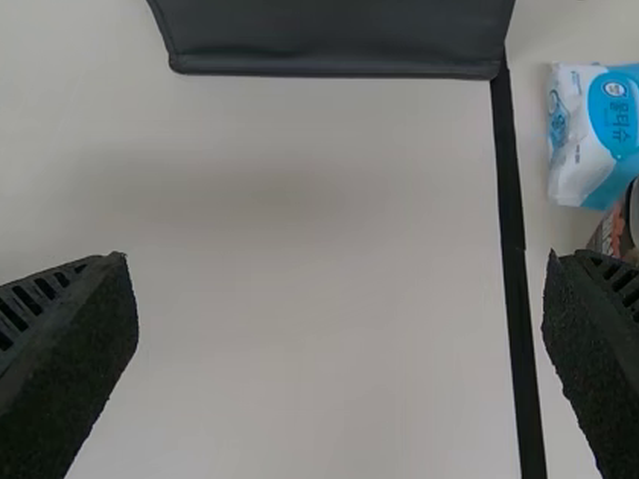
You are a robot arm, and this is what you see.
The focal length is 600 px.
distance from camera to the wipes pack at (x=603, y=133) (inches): 17.2
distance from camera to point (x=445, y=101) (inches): 20.7
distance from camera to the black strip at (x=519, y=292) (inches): 17.6
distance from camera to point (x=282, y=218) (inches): 19.3
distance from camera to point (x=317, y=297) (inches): 18.1
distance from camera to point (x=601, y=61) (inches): 21.0
